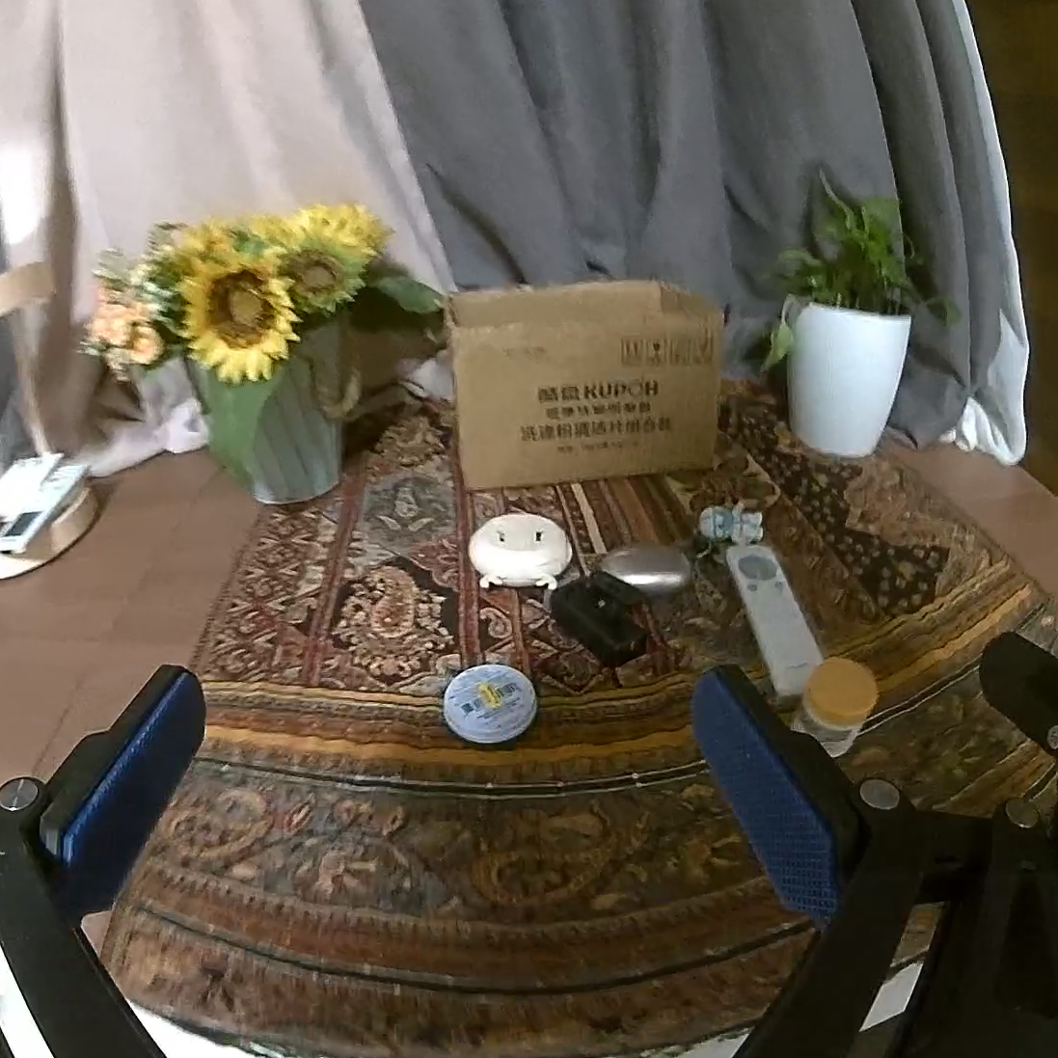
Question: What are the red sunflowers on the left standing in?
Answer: A grey bucket-like pot, but the sunflowers are yellow.

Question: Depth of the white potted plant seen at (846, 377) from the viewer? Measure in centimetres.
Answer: 46.3 centimetres

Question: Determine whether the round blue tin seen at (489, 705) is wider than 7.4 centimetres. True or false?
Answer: False

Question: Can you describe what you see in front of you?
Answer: I see a patterned cloth with a cardboard box, two plants in pots, and several small items such as a remote and a round tin, with curtains behind them.

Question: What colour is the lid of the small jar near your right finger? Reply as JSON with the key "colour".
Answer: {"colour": "orange"}

